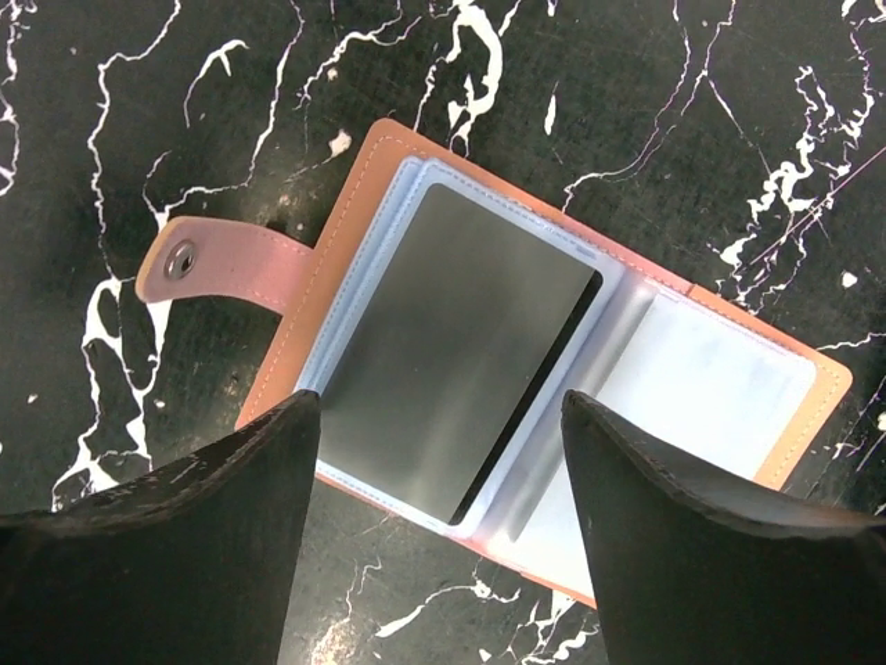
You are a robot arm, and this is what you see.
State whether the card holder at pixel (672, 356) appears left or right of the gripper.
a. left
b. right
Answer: b
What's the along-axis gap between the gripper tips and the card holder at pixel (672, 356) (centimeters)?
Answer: 1.4 centimeters
